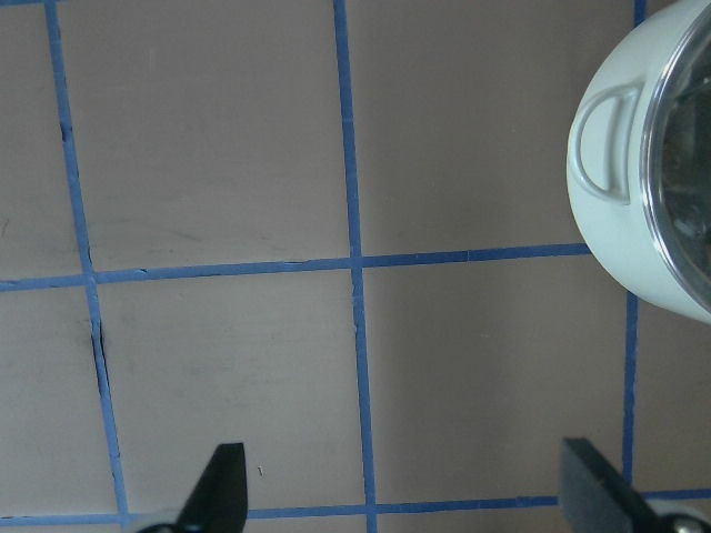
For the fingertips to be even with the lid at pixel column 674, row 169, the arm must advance 25.1 centimeters.
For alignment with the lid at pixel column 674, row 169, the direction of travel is right.
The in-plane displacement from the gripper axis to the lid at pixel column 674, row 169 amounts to 23.4 centimeters to the right and 10.9 centimeters up.
